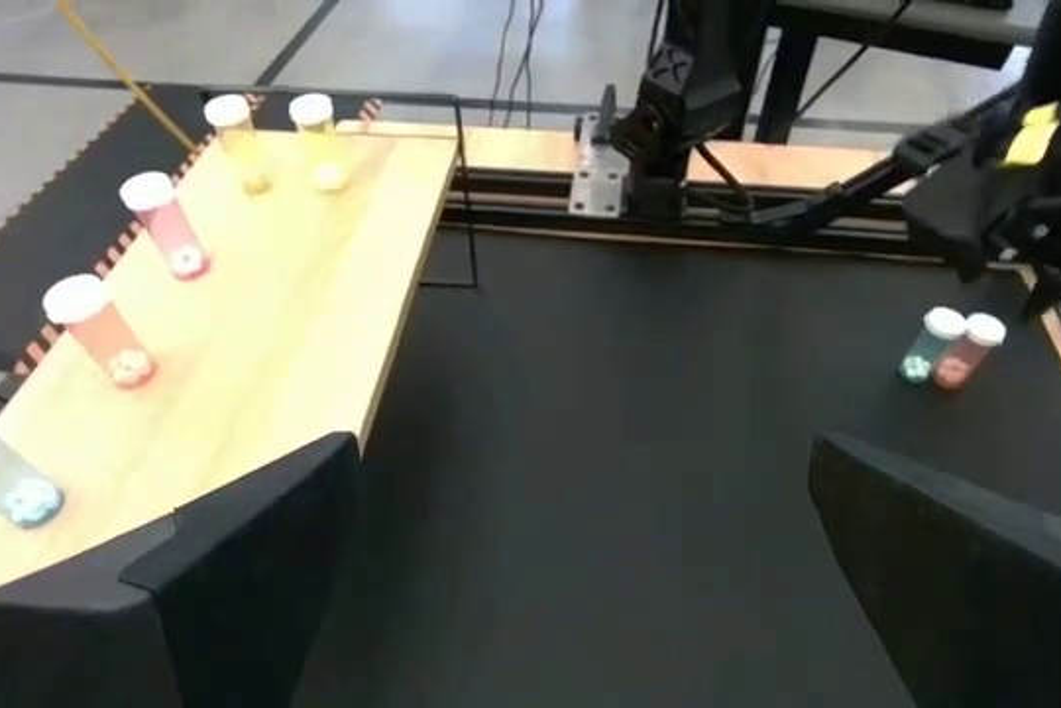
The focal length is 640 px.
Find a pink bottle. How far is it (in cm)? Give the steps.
Pixel: (146, 193)
Edge pixels: (136, 176), (203, 273)
Apparent size = √((203 − 136)² + (273 − 176)²) = 118 px
Real size ≈ 6.7 cm
Depth = focal length × real size ÷ apparent size = 640 × 6.7 ÷ 118 = 36.3 cm
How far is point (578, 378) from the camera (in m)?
0.526
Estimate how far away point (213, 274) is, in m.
0.397
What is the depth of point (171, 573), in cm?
6.2
